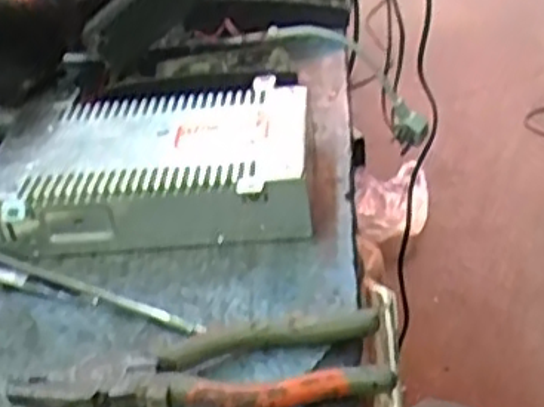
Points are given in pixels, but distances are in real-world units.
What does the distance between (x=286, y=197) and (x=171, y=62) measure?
0.879 feet

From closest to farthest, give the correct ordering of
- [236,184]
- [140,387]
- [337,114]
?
[140,387] → [236,184] → [337,114]

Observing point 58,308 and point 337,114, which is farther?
point 337,114

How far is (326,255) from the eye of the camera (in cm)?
53.1

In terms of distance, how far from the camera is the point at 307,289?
0.51m

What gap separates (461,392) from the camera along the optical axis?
143.6cm

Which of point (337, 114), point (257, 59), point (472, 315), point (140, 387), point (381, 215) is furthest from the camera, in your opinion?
point (381, 215)

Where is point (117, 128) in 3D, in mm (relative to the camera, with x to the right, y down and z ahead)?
(-108, -53, 598)

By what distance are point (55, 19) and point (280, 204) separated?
0.26 metres

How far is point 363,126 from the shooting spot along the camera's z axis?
196.7 cm

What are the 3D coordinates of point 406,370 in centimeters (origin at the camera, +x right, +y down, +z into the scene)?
(23.3, 29.0, 145.4)

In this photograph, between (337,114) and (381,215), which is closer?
(337,114)

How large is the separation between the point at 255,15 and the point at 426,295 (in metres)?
0.92

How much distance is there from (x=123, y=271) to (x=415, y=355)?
1012 millimetres

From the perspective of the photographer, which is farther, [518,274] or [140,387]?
[518,274]

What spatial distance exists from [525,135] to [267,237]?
67.95 inches

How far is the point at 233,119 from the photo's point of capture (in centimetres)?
58.2

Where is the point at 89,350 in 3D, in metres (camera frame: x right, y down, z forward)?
(-0.105, 0.084, 0.489)

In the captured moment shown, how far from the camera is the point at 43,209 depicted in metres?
0.54

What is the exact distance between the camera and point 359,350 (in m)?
0.47

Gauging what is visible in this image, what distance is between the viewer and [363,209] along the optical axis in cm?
182.6

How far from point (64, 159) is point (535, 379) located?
1100 millimetres

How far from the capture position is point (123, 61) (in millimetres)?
689
